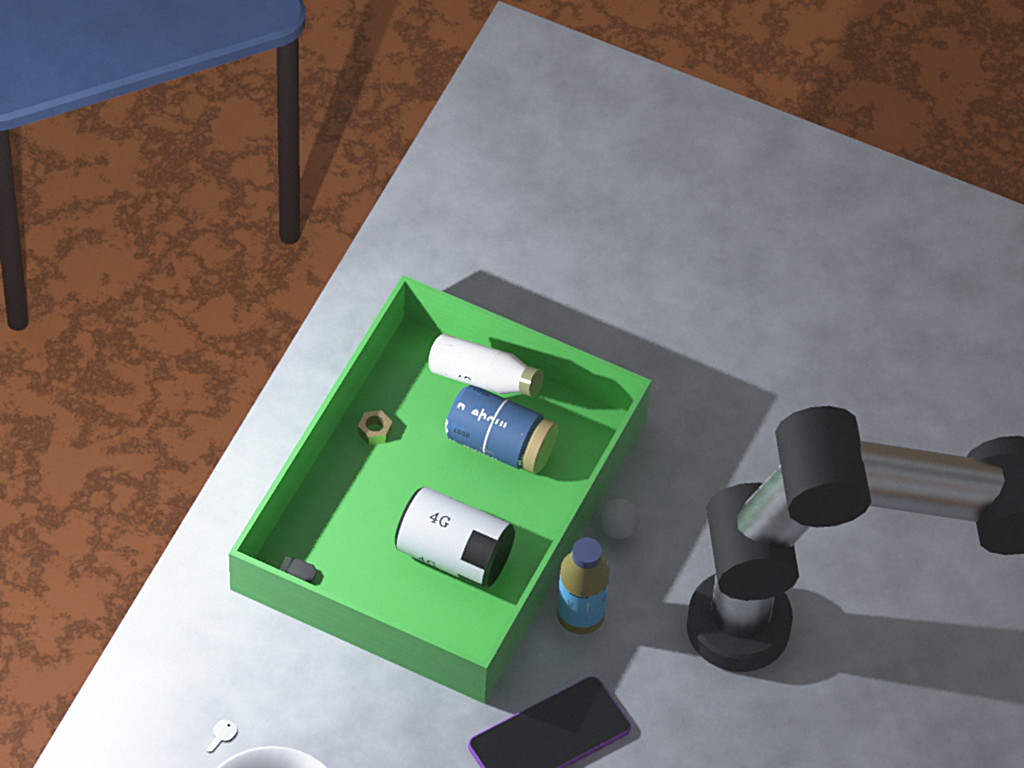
### depth of the can seen at (454, 537)
Use feet. Leave out the unit.
14.2

### Checking: how far is the bottle seen at (583, 588) from my camera right now? Use feet. Leave out the unit.
14.1

### What distance separates the plug seen at (299, 569) from the camera? Use feet. Leave out the unit.
14.4

### Give me the direct distance from the bottle seen at (583, 588) to the nut seen at (372, 435). Use feet. Leave out the unit.
1.1

### Which of these two is further from the camera: the surface at (286, 66), the nut seen at (372, 435)?
surface at (286, 66)

### Does the camera see the surface at (875, 247) from a shorter distance than the surface at (38, 201)?
yes

